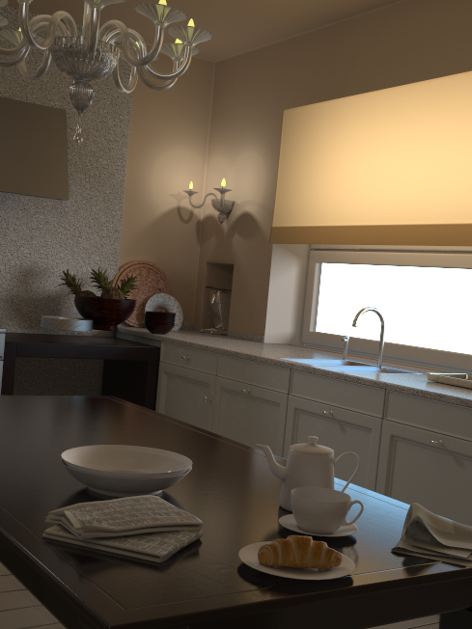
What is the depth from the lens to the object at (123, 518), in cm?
153.4
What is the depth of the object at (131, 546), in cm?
150.0
